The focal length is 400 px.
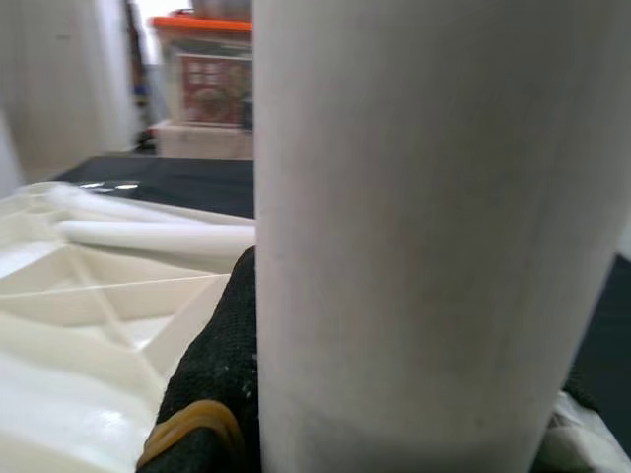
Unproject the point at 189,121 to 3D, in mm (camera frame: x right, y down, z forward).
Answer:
(-276, -239, 877)

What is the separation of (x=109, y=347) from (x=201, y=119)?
29.57 inches

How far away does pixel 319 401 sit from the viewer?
0.193 feet

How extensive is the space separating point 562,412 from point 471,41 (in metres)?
0.060

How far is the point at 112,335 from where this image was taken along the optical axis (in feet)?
0.661

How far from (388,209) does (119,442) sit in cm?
15.9

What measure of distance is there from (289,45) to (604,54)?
0.033 meters

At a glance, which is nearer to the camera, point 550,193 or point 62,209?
point 550,193

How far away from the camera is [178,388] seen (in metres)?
0.061

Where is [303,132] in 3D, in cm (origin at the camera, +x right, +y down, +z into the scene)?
(-0.1, -1.2, 4.8)

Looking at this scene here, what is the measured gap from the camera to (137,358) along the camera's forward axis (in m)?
0.185

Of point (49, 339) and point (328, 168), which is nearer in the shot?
point (328, 168)

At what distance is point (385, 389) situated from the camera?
55mm

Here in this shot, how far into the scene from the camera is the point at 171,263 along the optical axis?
0.859ft

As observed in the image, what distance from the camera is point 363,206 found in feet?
0.153

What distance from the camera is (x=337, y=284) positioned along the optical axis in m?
0.051

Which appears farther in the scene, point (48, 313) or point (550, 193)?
point (48, 313)
